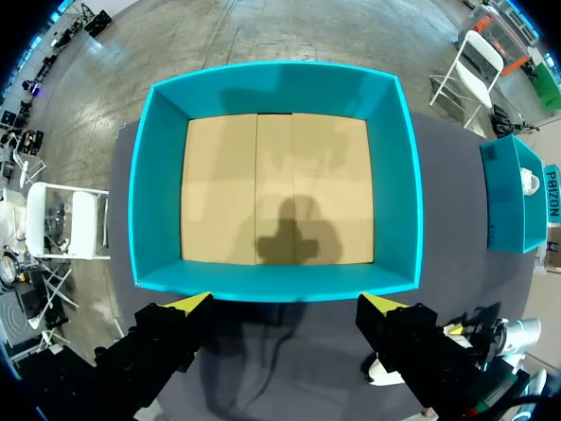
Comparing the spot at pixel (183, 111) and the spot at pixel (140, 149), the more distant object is the spot at pixel (183, 111).
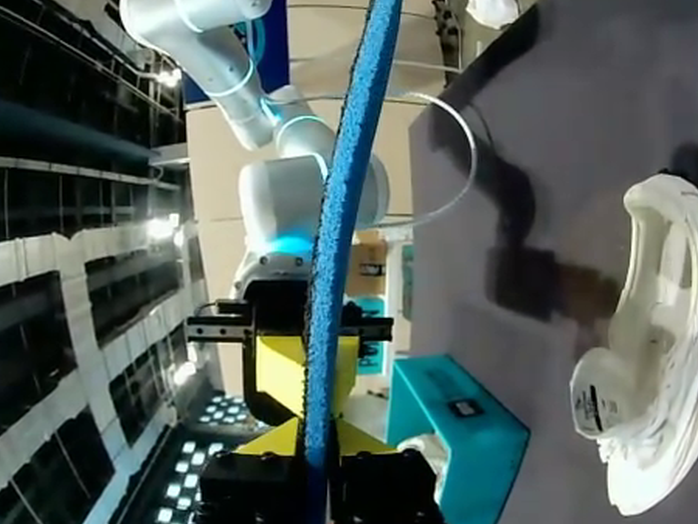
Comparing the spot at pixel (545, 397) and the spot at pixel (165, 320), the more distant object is the spot at pixel (165, 320).
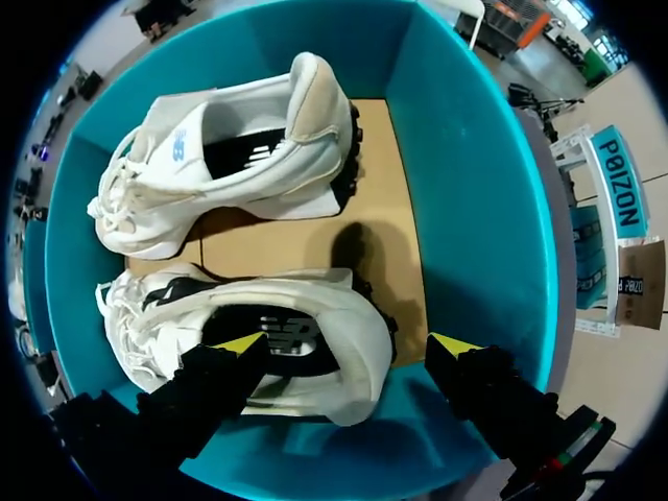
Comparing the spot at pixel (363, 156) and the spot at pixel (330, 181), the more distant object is the spot at pixel (363, 156).
